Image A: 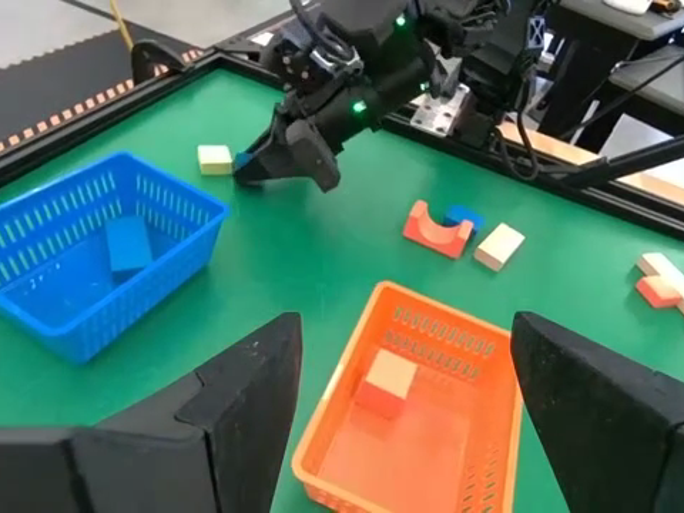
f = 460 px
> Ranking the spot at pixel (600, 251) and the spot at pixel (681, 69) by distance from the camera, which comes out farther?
The spot at pixel (681, 69)
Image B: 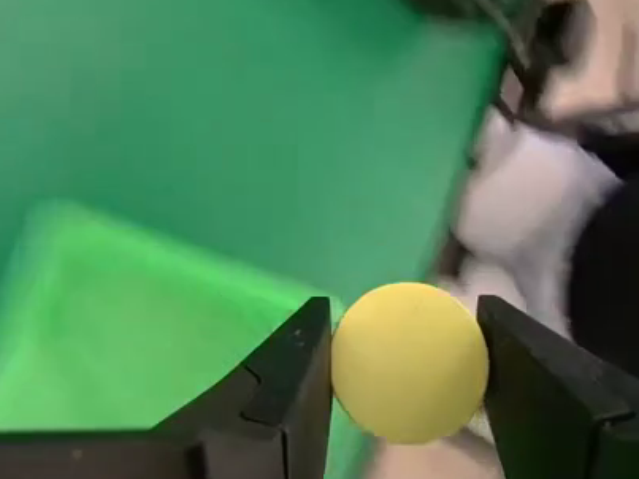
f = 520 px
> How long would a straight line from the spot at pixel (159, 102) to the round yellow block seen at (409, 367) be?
16.1 cm
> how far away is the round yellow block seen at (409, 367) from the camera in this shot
9.1 cm
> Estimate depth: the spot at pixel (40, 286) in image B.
19.0 cm
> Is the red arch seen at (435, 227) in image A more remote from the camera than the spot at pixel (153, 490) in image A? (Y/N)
Y
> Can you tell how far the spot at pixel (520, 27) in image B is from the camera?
25.5 cm
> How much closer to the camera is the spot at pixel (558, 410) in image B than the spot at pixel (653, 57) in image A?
85.7 cm
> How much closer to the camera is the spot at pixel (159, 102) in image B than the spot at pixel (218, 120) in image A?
34.5 cm
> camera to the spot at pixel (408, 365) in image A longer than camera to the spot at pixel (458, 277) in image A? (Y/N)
N
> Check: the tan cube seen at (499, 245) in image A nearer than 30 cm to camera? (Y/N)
N
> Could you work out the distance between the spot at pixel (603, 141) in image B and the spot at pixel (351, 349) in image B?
61.3 cm
